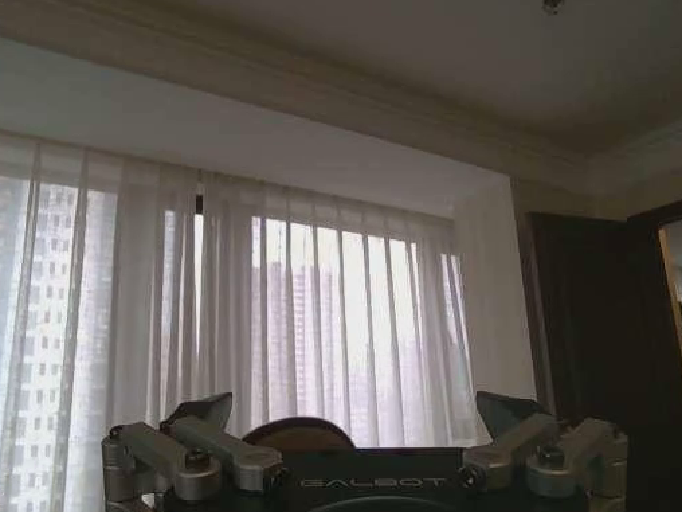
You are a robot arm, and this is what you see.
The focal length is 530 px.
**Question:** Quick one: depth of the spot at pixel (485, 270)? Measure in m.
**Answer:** Around 2.786 m

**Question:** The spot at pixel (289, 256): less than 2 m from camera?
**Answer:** No

